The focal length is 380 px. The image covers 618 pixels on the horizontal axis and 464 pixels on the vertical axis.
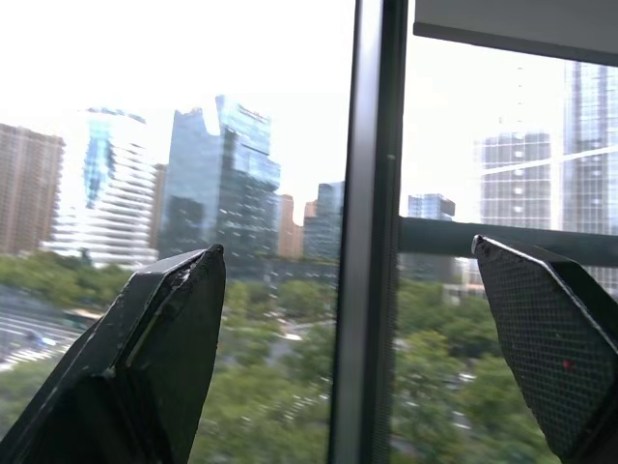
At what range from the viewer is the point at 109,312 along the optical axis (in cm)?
6.6

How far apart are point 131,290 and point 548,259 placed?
0.264ft

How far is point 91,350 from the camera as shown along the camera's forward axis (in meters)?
0.060

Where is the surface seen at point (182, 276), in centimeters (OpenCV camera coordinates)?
(-2.6, 1.0, 7.6)

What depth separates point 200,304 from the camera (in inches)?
3.20

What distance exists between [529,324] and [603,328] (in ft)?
0.058

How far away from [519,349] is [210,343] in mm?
69

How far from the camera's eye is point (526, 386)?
0.268ft

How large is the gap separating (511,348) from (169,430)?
0.243ft

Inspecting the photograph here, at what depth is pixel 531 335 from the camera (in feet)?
0.253

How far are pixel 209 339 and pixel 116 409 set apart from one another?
0.029 metres

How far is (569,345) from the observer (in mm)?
67

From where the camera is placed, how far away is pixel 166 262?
0.083 meters

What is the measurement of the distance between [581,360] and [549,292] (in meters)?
0.013

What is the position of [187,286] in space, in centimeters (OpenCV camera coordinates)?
(-2.5, 1.1, 7.5)

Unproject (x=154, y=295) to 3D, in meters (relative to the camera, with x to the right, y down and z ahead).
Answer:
(-0.029, 0.012, 0.068)

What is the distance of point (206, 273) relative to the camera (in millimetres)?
86

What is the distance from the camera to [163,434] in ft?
0.213

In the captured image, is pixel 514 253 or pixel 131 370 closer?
pixel 131 370
